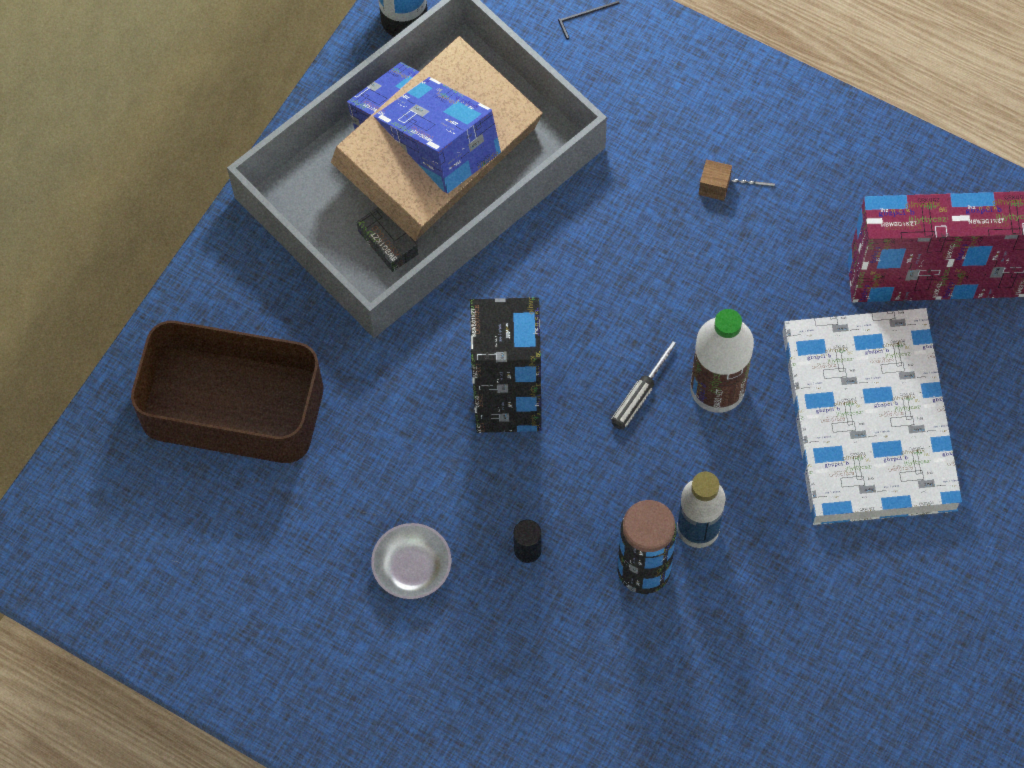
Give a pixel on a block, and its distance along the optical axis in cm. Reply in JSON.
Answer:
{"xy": [715, 180], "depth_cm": 283.8}

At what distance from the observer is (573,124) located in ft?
9.534

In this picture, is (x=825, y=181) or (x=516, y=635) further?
(x=825, y=181)

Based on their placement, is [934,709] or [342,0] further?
[342,0]

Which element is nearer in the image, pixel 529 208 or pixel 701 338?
pixel 701 338

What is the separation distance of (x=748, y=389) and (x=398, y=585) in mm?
474

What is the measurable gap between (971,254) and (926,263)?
5.3 cm

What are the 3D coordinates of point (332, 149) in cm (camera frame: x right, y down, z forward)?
(-22.2, -29.0, 289.7)

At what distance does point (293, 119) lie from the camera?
2833mm

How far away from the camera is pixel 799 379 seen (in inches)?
107.64

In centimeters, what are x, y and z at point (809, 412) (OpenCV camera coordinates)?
(34.5, 3.3, 271.7)

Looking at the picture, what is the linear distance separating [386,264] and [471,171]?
6.01 inches

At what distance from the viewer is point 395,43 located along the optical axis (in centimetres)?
287.5

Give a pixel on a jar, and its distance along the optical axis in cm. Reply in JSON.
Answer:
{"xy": [646, 546], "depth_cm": 252.4}

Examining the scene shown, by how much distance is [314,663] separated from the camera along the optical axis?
2.635m

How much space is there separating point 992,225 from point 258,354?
33.94 inches

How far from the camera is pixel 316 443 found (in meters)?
2.742

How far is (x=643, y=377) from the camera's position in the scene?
2.751 meters

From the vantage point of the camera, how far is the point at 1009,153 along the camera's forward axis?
11.705 ft
